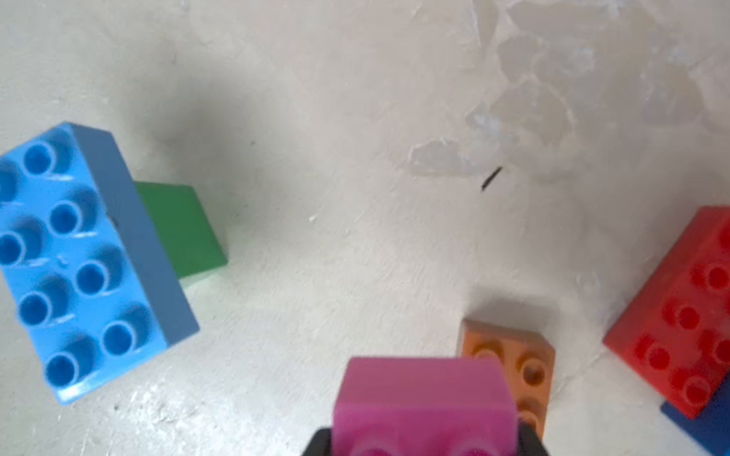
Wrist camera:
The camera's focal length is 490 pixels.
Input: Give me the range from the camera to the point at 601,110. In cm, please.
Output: 17.9 centimetres
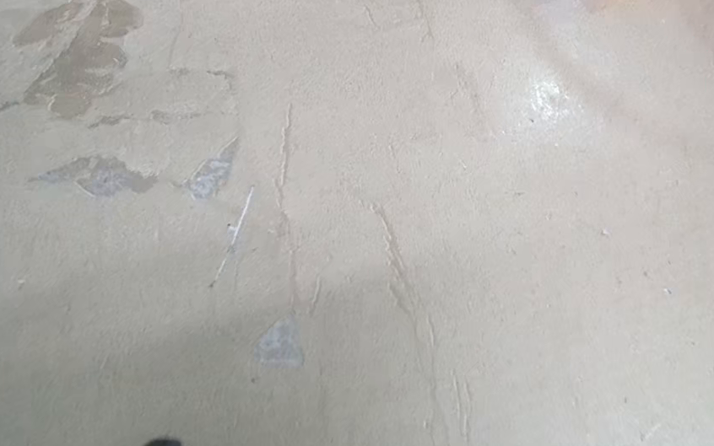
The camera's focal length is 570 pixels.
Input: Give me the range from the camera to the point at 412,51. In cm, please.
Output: 26.7 centimetres
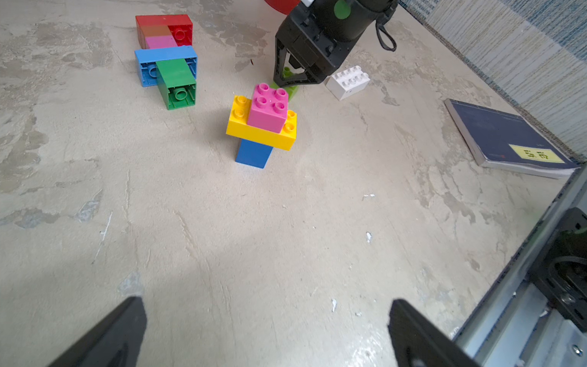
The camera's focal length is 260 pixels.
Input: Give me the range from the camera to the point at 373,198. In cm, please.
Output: 30.7 centimetres
